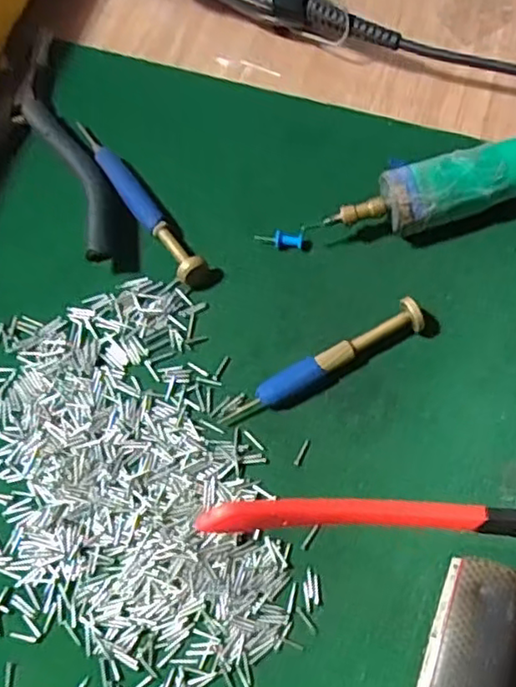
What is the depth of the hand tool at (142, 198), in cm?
31.0
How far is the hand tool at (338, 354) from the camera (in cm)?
28.0
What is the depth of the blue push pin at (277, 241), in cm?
30.5
